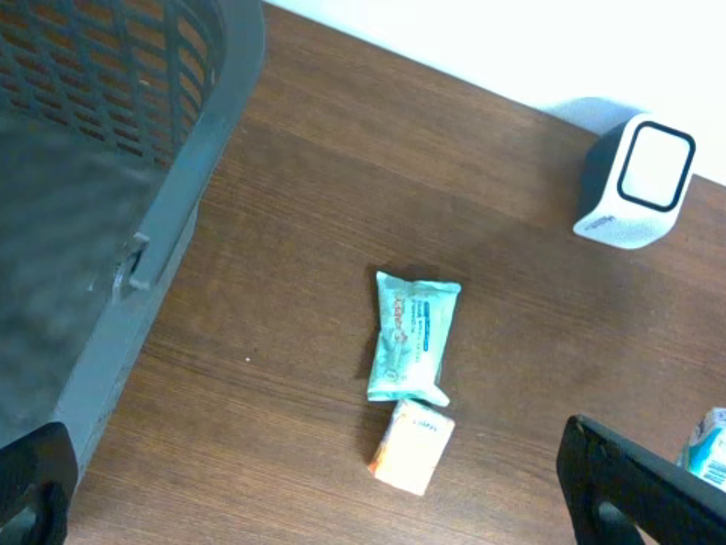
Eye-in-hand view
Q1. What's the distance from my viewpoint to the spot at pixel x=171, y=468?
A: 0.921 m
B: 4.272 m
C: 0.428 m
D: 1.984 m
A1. C

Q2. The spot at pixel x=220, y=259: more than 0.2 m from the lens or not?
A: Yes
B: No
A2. A

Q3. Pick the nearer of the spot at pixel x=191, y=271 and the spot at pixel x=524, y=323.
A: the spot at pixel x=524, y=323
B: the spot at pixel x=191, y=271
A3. B

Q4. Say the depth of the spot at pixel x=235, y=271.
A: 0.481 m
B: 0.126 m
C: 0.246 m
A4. A

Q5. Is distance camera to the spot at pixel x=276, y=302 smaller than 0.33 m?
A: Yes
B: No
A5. B

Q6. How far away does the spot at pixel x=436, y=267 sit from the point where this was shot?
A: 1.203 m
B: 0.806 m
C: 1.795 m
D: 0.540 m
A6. D

